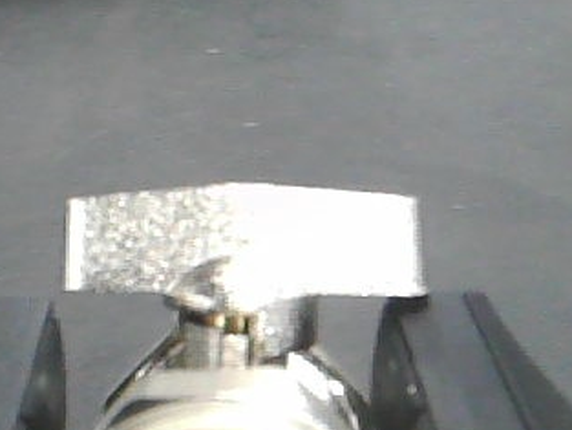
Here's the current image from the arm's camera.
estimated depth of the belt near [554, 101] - 29.2 inches
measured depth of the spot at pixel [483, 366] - 4.1 inches
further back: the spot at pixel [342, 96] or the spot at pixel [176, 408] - the spot at pixel [342, 96]
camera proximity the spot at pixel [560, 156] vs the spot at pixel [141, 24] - the spot at pixel [560, 156]
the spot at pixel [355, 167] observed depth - 26.8 inches
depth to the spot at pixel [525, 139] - 27.7 inches
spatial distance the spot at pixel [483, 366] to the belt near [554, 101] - 26.5 inches
